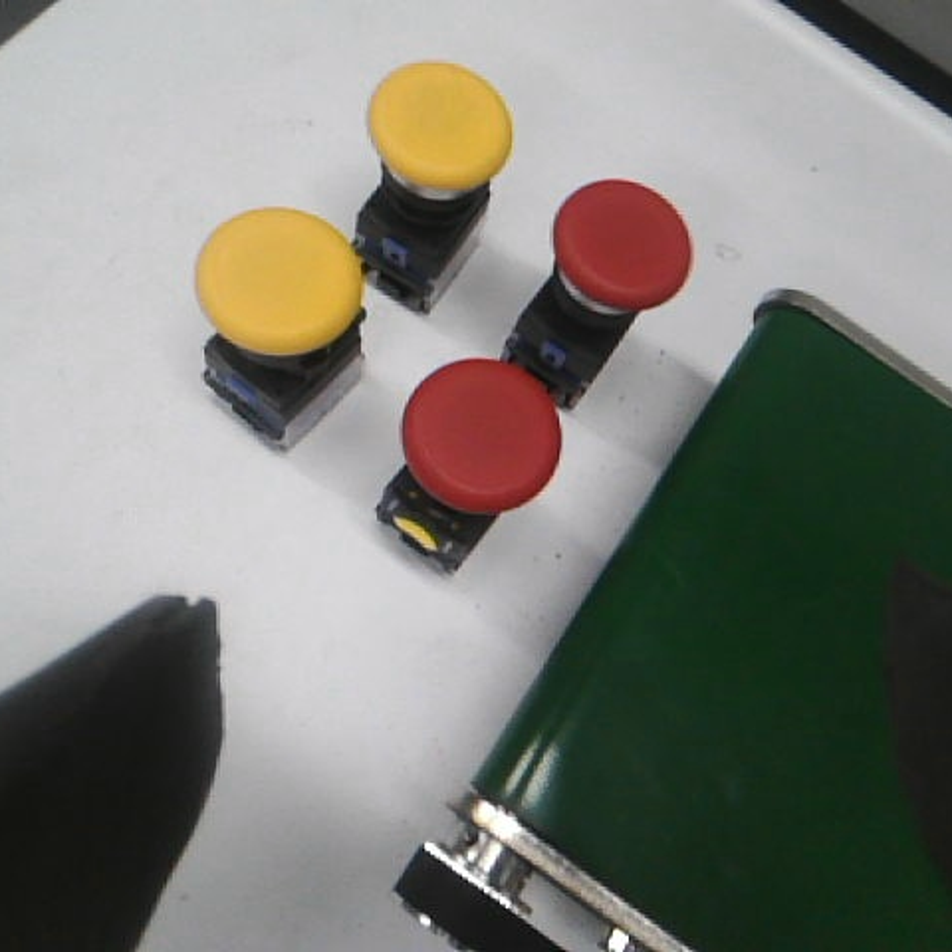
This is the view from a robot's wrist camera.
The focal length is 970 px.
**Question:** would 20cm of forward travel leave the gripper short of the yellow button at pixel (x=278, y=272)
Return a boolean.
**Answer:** False

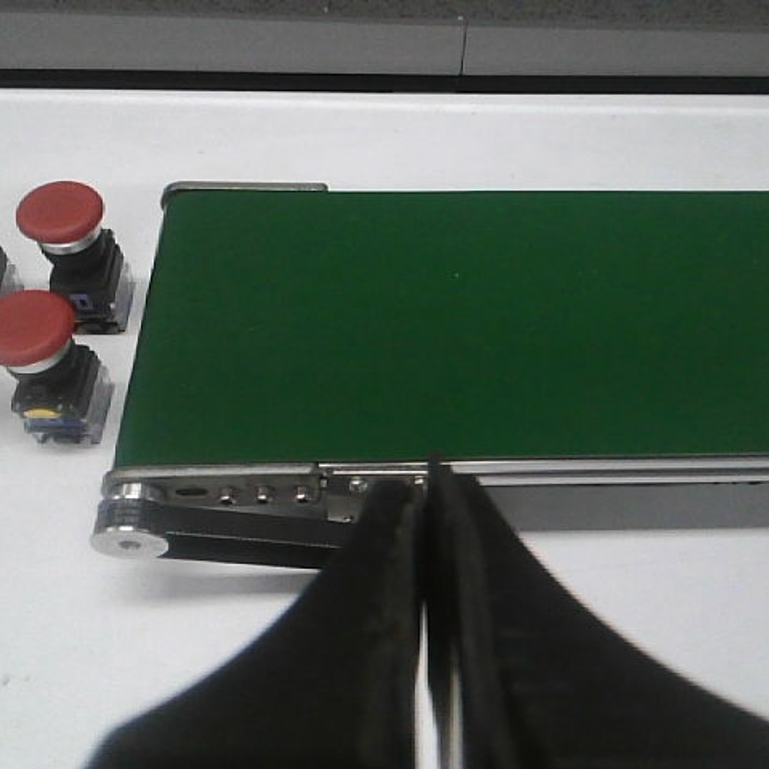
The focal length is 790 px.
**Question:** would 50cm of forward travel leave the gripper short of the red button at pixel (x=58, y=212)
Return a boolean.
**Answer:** False

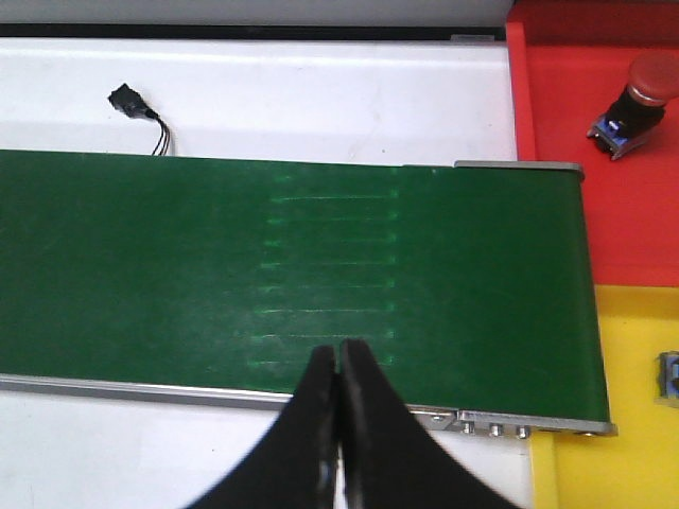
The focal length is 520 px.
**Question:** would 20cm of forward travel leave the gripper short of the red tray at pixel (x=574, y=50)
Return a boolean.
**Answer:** True

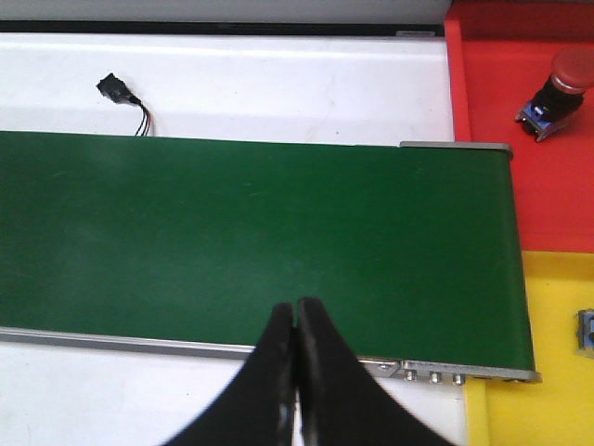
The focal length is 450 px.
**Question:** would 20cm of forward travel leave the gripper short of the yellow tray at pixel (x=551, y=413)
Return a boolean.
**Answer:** False

